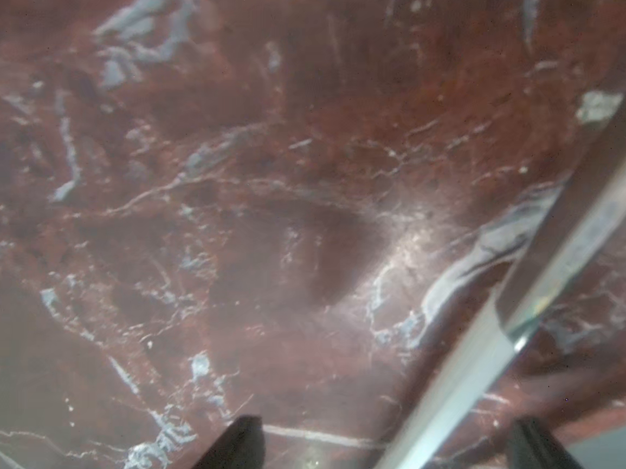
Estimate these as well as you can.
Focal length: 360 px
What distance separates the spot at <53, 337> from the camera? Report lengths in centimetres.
18.0 cm
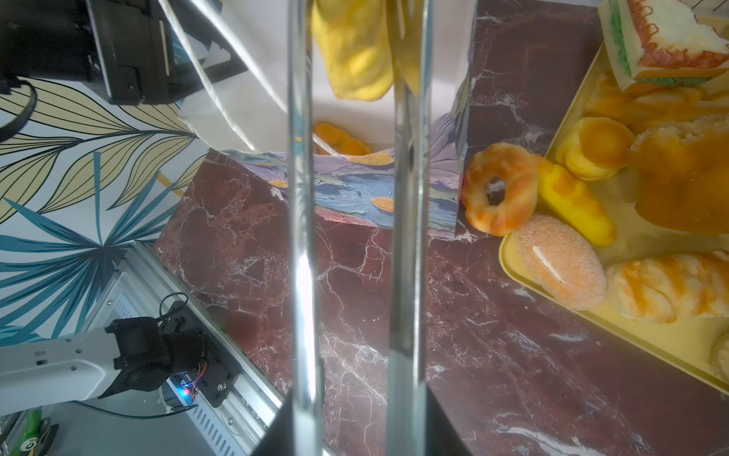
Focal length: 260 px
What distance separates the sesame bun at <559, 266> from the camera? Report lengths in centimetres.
27.6 cm
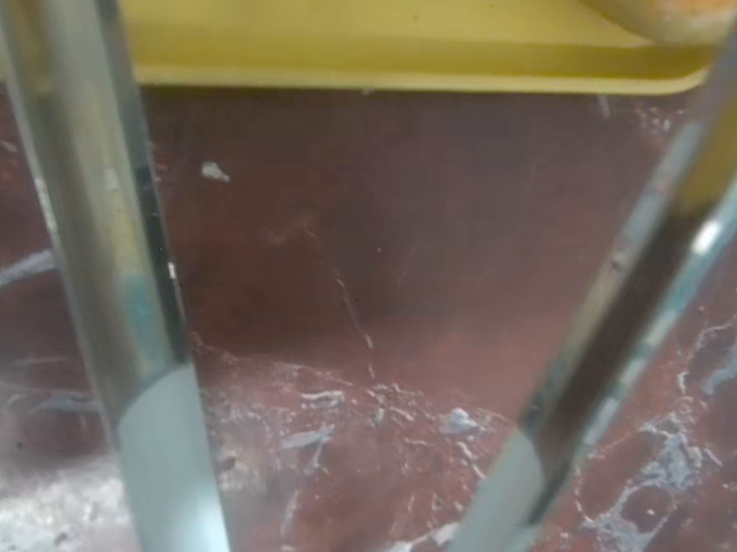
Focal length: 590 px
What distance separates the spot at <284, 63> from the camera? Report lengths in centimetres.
11.9 cm
